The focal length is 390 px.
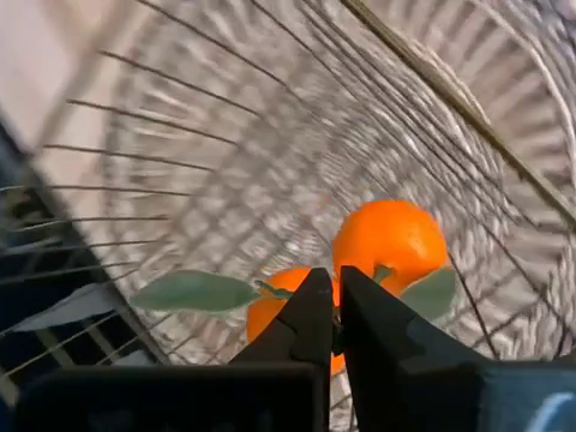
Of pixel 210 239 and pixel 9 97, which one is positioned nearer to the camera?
pixel 210 239

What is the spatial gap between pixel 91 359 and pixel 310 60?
1.109ft

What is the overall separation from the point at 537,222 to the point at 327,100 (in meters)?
0.156

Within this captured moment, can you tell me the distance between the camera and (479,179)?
24.2cm

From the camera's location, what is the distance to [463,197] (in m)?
0.247

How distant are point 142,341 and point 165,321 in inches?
1.37

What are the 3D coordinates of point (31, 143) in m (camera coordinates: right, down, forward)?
(-0.241, -0.068, 0.371)

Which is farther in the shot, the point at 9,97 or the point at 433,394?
the point at 9,97

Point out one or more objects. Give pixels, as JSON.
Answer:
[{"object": "leafy stem", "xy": [203, 292]}]

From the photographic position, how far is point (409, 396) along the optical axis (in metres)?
0.052

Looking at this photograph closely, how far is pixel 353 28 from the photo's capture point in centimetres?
25.4

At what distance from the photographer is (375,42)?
0.251m

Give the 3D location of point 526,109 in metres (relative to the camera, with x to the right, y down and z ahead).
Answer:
(0.142, -0.063, 0.226)

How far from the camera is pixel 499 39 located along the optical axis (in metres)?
0.225

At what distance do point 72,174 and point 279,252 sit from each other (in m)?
0.208

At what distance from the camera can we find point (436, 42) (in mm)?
238

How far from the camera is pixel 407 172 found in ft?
0.843

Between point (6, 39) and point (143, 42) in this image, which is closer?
point (143, 42)
